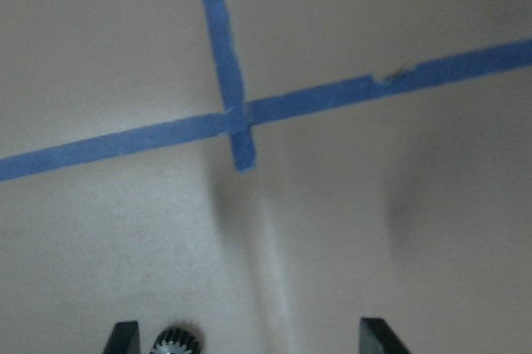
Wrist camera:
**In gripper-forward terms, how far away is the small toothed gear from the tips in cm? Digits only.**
4.8

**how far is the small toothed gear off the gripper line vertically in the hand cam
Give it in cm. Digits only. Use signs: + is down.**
2.9

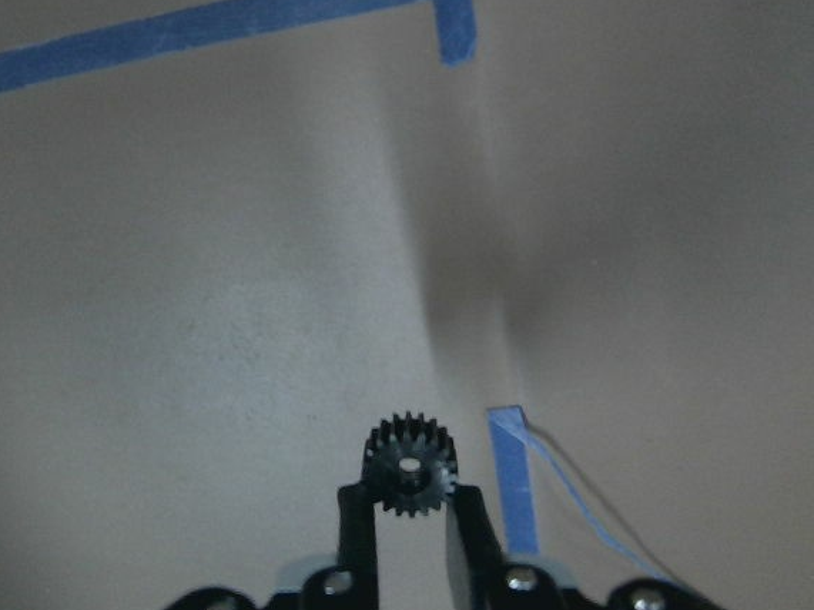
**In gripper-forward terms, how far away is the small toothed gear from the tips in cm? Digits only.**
1.0

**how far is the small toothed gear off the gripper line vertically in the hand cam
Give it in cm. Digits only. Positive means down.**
-1.1

